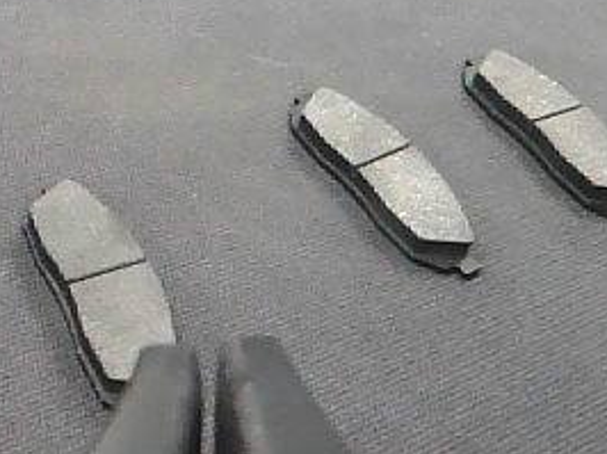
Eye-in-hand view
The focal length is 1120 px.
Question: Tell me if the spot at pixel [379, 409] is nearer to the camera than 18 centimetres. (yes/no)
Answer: no

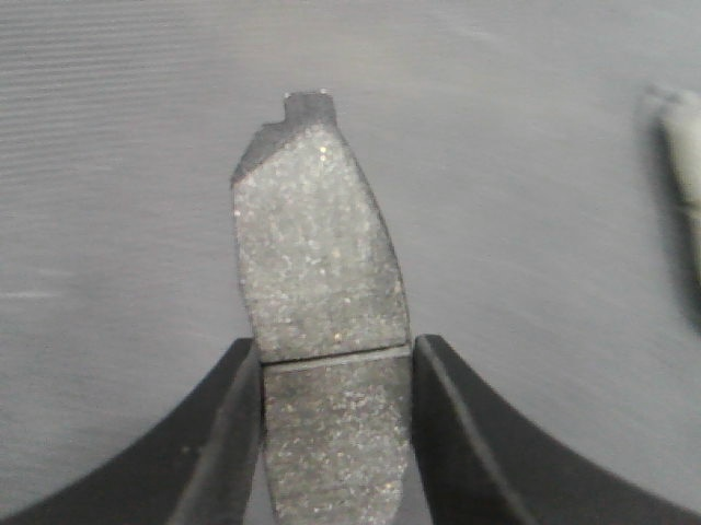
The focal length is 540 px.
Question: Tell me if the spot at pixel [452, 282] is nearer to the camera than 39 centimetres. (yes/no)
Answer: yes

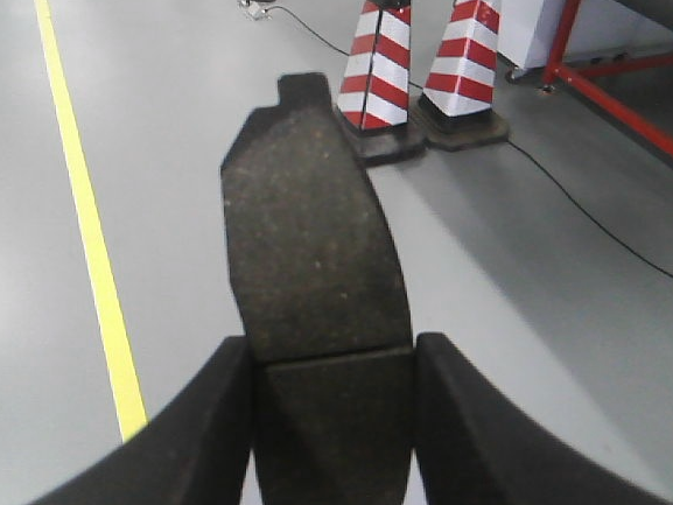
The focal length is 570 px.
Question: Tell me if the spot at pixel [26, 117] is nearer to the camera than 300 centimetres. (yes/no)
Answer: yes

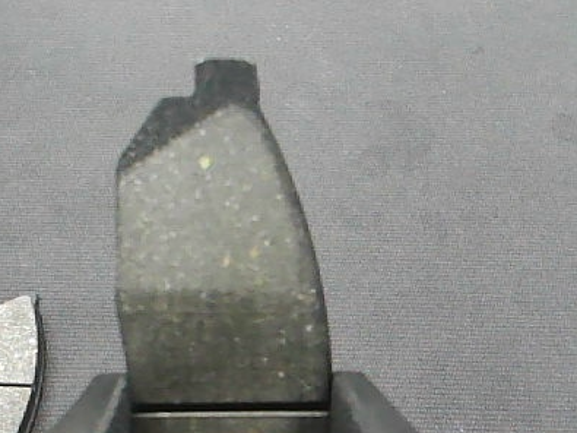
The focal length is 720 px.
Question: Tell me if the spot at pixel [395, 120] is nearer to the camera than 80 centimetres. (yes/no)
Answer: yes

